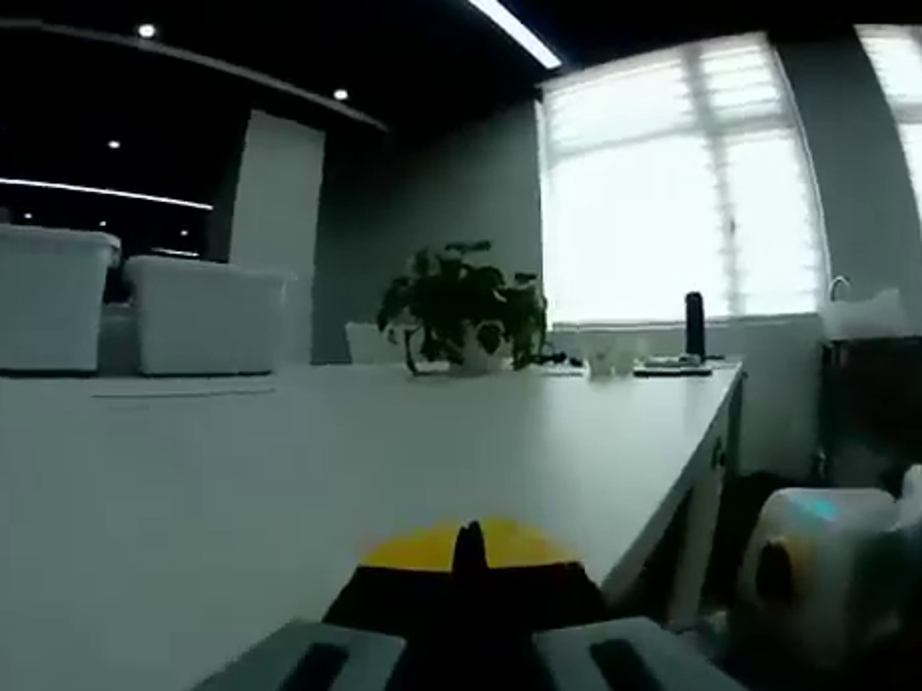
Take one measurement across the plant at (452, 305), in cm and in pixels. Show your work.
Actual size ≈ 38.6 cm
Opposite edges: (379, 307), (543, 304)
Apparent size = √((543 - 379)² + (307 - 304)²) = 164 px
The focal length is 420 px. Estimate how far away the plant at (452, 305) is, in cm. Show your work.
Distance = focal length · actual size / apparent size = 420 · 38.6 / 164 = 98.9 cm
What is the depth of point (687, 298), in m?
1.202
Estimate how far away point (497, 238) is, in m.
2.948
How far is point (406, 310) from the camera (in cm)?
101.0
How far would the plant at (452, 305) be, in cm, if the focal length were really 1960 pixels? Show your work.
Distance = focal length · actual size / apparent size = 1960 · 38.6 / 164 = 461.3 cm
